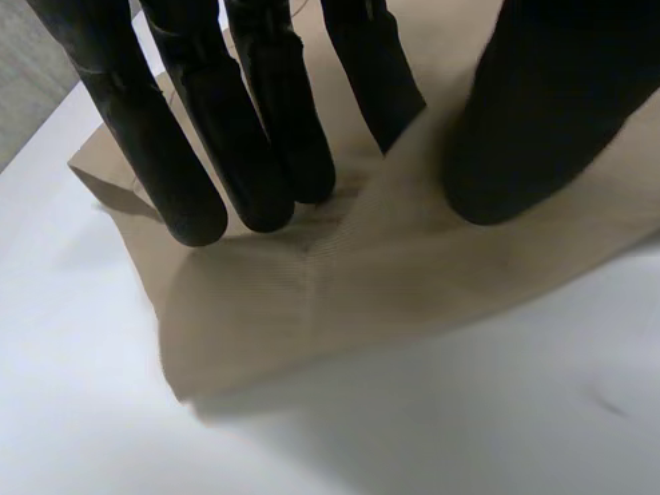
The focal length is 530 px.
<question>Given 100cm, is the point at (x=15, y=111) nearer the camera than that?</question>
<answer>Yes</answer>
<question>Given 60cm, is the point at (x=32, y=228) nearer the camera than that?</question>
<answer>Yes</answer>
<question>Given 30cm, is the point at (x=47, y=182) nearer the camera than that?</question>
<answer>No</answer>
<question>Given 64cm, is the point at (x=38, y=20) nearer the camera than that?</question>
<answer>Yes</answer>
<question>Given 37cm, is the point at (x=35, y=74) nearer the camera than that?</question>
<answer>No</answer>
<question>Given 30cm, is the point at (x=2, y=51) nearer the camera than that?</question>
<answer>No</answer>
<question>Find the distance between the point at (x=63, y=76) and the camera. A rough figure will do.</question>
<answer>51cm</answer>
